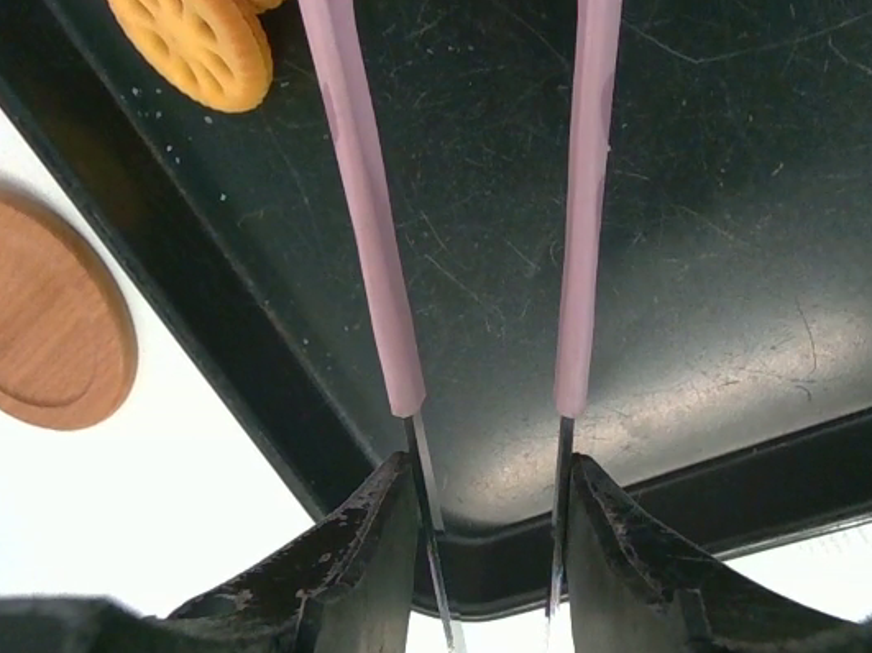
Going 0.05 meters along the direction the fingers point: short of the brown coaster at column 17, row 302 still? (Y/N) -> Y
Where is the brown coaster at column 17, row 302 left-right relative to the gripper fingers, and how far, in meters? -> left 0.164
